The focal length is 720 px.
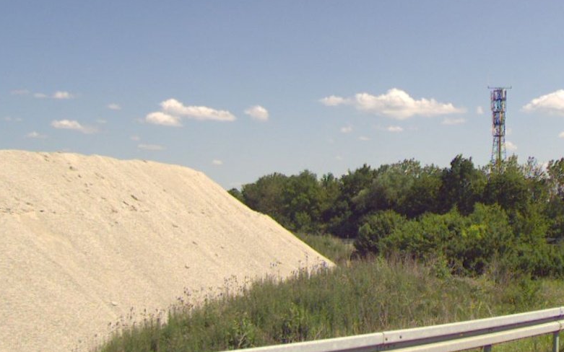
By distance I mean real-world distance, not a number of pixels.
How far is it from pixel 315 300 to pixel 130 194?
20.7m

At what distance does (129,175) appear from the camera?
45.3 meters

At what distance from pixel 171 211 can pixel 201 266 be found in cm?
626

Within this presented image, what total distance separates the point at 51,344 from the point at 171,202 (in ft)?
61.1

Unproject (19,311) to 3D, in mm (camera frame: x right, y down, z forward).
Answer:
(-9970, 5049, 27892)

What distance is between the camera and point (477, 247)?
3873cm

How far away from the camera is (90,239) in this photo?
35.5m

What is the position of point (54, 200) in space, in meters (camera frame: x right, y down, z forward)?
(-11.48, 1.30, 37.42)

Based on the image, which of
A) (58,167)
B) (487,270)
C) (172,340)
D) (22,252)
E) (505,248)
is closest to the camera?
(172,340)

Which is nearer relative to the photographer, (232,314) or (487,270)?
(232,314)

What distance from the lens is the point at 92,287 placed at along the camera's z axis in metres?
31.8

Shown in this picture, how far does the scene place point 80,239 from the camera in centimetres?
3499

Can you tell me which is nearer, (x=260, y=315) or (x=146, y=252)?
(x=260, y=315)

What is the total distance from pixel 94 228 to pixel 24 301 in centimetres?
861

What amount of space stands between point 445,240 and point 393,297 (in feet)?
59.8

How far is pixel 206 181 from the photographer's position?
52.5m

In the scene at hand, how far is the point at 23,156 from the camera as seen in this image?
39.9 meters

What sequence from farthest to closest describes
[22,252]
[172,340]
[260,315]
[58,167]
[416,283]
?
[58,167], [22,252], [416,283], [260,315], [172,340]

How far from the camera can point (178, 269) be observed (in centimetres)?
3717

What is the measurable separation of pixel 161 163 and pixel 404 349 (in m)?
44.5

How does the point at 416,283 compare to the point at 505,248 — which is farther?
the point at 505,248

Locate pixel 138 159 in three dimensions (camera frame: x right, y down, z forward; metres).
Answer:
(-9.37, -0.93, 48.39)

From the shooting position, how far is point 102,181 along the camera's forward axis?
138 ft
